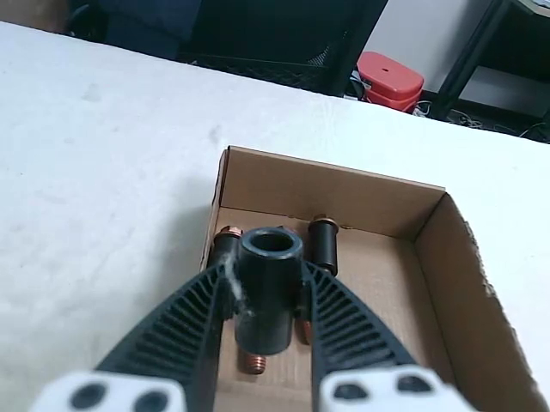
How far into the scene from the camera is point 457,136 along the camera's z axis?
1.497 ft

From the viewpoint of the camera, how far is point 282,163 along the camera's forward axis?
256mm

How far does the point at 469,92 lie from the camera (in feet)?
7.685

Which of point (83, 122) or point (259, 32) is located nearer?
point (83, 122)

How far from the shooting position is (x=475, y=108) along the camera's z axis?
2433 millimetres

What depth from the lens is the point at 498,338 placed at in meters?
0.207

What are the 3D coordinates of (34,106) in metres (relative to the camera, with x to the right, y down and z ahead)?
(-0.204, -0.082, 0.320)

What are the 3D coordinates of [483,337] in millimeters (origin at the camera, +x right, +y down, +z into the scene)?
(112, 73, 217)

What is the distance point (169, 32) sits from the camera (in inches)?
17.87

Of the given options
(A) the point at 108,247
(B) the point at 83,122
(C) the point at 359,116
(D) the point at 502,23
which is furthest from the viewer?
(D) the point at 502,23

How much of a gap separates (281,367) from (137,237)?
0.120m

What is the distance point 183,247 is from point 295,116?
0.693ft

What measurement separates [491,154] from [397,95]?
1038 mm

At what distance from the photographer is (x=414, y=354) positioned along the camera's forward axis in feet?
0.764

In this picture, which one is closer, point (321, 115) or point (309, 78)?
point (321, 115)

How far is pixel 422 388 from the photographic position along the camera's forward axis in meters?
0.074

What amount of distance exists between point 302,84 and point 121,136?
47.1 cm
